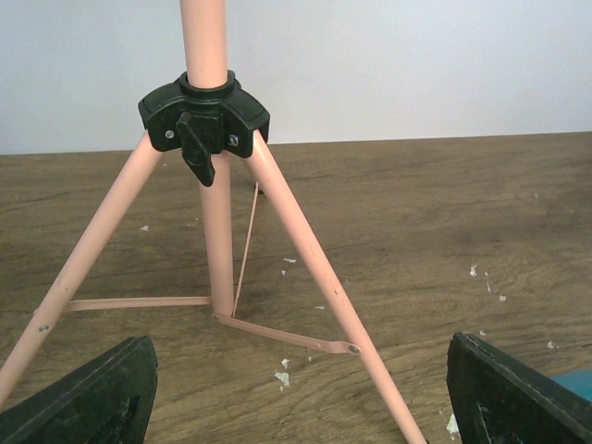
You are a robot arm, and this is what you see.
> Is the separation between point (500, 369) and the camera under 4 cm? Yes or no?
no
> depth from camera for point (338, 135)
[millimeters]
619 mm
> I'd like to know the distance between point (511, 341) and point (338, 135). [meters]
0.396 m
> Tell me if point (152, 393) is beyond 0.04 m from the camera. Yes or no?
yes
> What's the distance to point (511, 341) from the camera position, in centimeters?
39.8 cm
